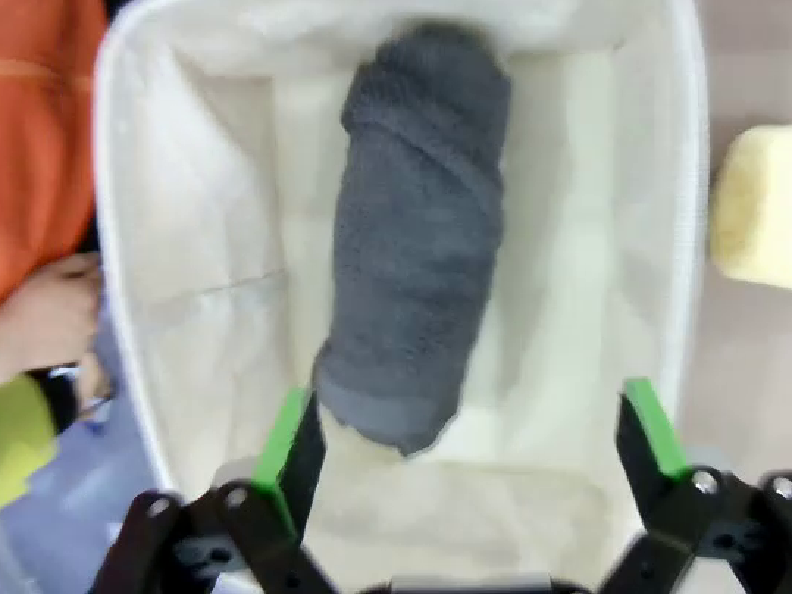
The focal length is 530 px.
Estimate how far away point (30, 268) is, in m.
0.364
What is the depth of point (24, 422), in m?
1.028
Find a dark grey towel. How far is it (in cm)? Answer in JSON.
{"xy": [425, 116], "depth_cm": 22.3}
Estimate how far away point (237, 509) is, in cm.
8.7
